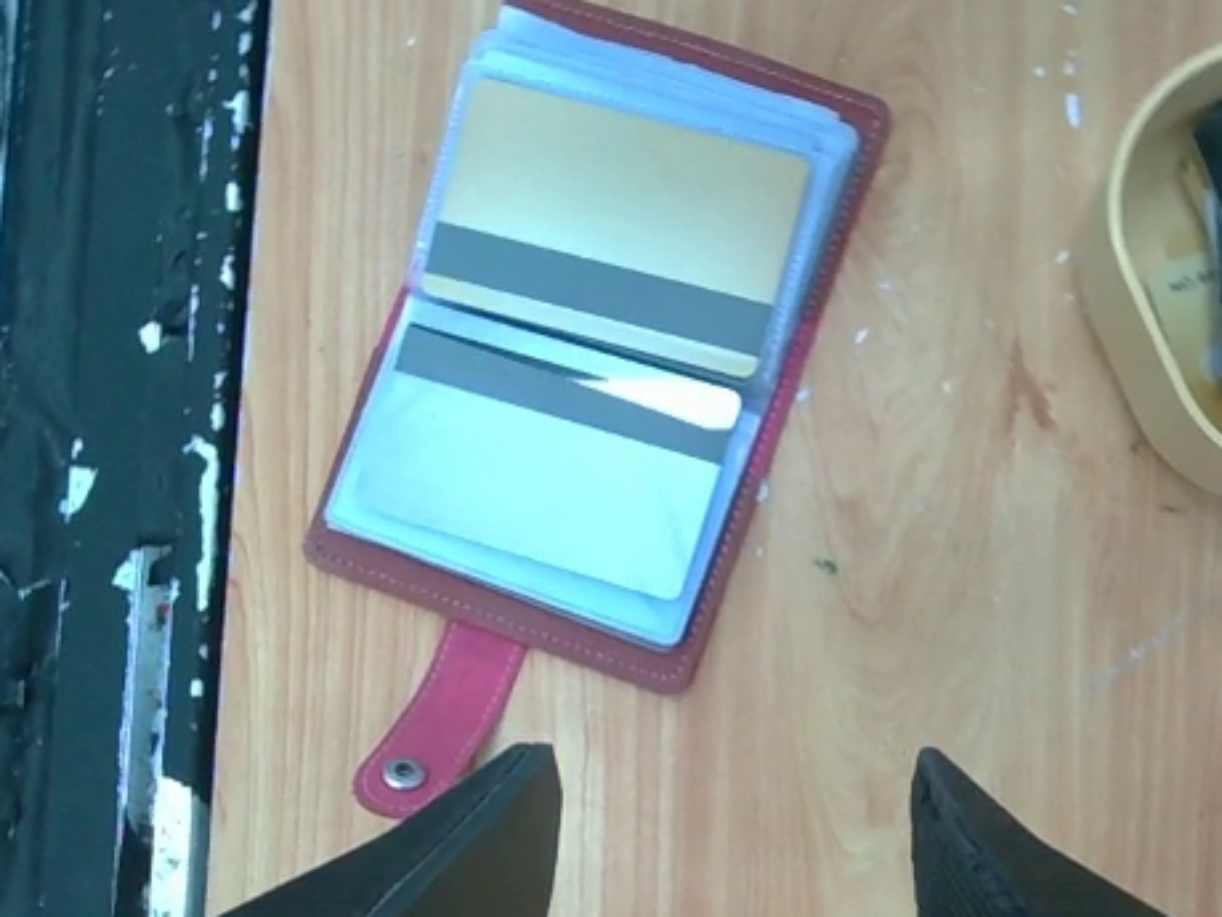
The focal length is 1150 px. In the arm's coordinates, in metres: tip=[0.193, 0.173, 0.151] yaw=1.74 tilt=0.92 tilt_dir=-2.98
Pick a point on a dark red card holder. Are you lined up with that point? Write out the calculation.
Dark red card holder: pixel (500, 625)
Going straight down, the gripper lands at: (745, 734)
Offset right in the picture: about -0.061 m
Offset up in the picture: about 0.028 m
Picture right, in the arm's axes = (cos(yaw), sin(yaw)) = (cos(1.74), sin(1.74)) = (-0.168, 0.986)
Picture up, in the arm's axes = (-sin(yaw), cos(yaw)) = (-0.986, -0.168)
Move = offset right * picture right + offset up * picture up = -0.061 * (-0.168, 0.986) + 0.028 * (-0.986, -0.168) = (-0.017, -0.065) m
New position = tip + move = (0.193, 0.173) + (-0.017, -0.065) = (0.176, 0.108) m
Distance to move = sqrt((-0.017)^2 + (-0.065)^2) = 0.067 m
Lined up (within 0.02 m)? 0.067 >= 0.02, so no
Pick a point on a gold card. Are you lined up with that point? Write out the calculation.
Gold card: pixel (617, 219)
Going straight down, the gripper lands at: (745, 734)
Offset right in the picture: about -0.030 m
Offset up in the picture: about 0.125 m
Picture right, in the arm's axes = (cos(yaw), sin(yaw)) = (cos(1.74), sin(1.74)) = (-0.168, 0.986)
Picture up, in the arm's axes = (-sin(yaw), cos(yaw)) = (-0.986, -0.168)
Move = offset right * picture right + offset up * picture up = -0.030 * (-0.168, 0.986) + 0.125 * (-0.986, -0.168) = (-0.118, -0.051) m
New position = tip + move = (0.193, 0.173) + (-0.118, -0.051) = (0.075, 0.122) m
Distance to move = sqrt((-0.118)^2 + (-0.051)^2) = 0.129 m
Lined up (within 0.02 m)? 0.129 >= 0.02, so no
